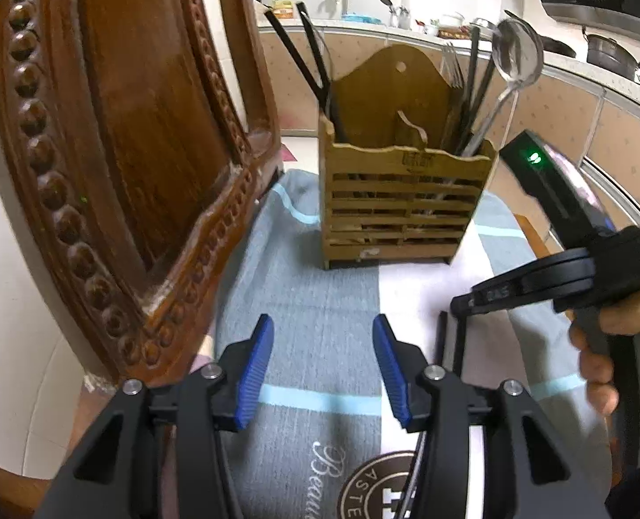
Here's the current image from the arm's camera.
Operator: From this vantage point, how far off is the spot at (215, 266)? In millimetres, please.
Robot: 166 millimetres
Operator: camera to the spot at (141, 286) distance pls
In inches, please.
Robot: 4 inches
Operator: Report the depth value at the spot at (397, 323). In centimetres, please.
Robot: 22 centimetres
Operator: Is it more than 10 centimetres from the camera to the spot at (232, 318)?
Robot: yes
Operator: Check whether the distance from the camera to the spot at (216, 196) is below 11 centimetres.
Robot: no
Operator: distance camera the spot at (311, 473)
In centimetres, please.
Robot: 13 centimetres
